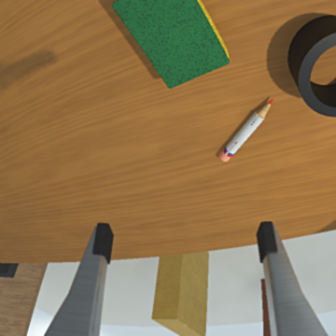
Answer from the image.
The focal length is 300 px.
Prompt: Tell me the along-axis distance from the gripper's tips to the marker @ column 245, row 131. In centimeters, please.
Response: Roughly 21.3cm ahead of the tips.

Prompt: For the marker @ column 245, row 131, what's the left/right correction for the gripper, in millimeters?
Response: 81mm right, approximately.

